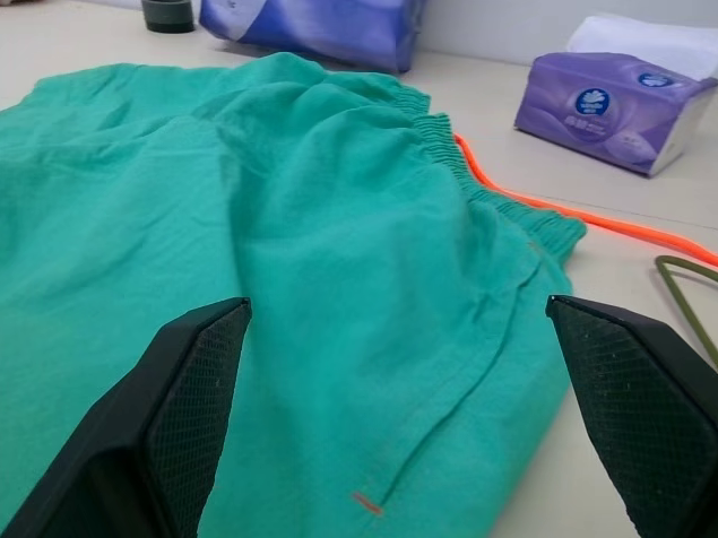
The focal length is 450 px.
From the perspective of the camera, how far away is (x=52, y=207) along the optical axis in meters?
0.197

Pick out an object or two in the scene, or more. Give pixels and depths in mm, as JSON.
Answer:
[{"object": "fabric", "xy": [338, 258], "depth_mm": 178}]

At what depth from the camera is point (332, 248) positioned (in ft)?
0.598

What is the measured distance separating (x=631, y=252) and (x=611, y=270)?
0.028 m

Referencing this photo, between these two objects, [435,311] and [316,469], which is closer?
[316,469]

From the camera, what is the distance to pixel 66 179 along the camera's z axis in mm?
211

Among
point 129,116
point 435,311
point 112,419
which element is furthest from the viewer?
point 129,116

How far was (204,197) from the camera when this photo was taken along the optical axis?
0.640 ft

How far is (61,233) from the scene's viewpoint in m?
0.182

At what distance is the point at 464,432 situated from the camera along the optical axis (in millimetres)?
135

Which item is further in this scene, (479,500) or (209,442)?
(479,500)

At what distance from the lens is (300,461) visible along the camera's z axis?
0.409 ft

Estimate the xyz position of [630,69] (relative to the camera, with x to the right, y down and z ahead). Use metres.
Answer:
(0.206, -0.151, 0.335)

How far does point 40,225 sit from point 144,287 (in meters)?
0.072

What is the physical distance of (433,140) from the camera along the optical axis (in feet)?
0.960

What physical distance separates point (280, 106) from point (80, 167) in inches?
5.46

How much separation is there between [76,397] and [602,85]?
38.5 cm

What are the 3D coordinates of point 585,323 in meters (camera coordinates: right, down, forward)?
(0.046, 0.011, 0.090)
